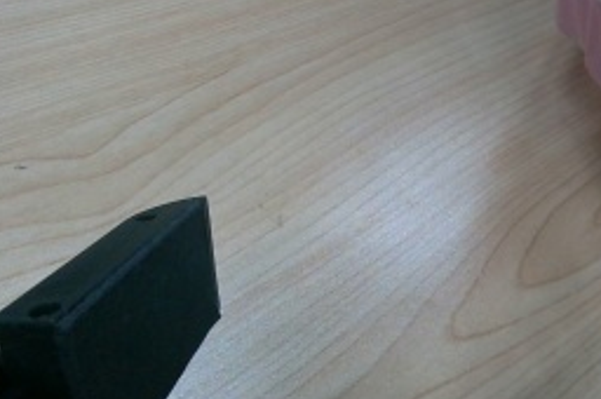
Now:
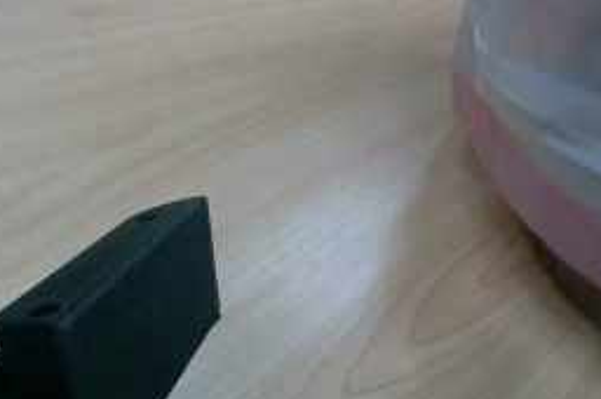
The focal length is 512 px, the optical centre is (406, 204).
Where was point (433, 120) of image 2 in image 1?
[531, 48]
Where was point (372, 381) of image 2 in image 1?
[479, 325]
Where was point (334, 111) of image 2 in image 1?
[423, 42]
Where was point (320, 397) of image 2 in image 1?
[424, 340]
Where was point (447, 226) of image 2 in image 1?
[553, 161]
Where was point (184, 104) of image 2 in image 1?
[267, 39]
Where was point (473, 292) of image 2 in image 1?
[586, 231]
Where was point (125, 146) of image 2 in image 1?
[212, 83]
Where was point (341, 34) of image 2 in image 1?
out of view
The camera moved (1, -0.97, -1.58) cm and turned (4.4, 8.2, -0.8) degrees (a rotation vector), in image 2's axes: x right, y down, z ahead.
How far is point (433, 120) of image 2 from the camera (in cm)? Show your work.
Match in image 1: (531, 48)
Lens distortion: small
Corrected for the turn = (531, 48) rotated by (-4.4, -8.2, 0.8) degrees = (456, 94)
Shift in y = 94 − 120 = -26 px
Pixels from centre = 94 − 204 = -110 px
Depth = (focal length × move down − pixels from centre × move ahead) / shift = (512 × (-0.97) − (-110) × (-1.58)) / (-26) = (-496.64 − 173.8) / (-26) = -670.44 / (-26) = 25.8 cm
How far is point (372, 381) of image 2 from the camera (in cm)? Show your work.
Match in image 1: (479, 325)
Lens distortion: small
Corrected for the turn = (479, 325) rotated by (-4.4, -8.2, 0.8) degrees = (404, 367)
Shift in x = 404 − 372 = 32 px
Pixels from centre = 404 − 406 = -2 px
Depth = (focal length × move right − pixels from centre × move ahead) / shift = (512 × 1 − (-2) × (-1.58)) / 32 = (512 − 3.16) / 32 = 508.84 / 32 = 15.9 cm
